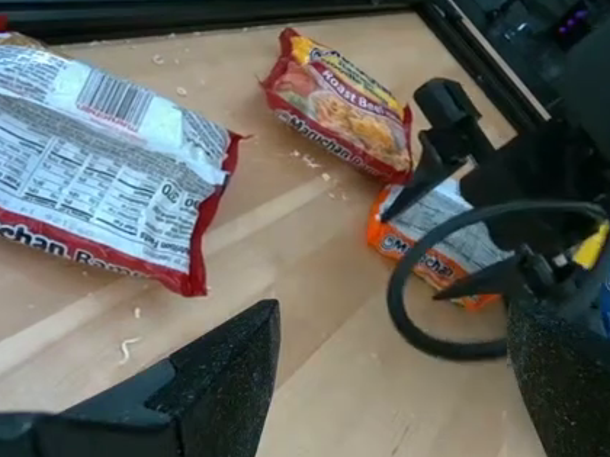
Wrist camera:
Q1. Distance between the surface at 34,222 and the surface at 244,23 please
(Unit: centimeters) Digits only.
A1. 27.4

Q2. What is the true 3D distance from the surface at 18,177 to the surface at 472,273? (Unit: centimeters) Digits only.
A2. 27.4

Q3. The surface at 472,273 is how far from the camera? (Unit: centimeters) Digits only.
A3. 32.7

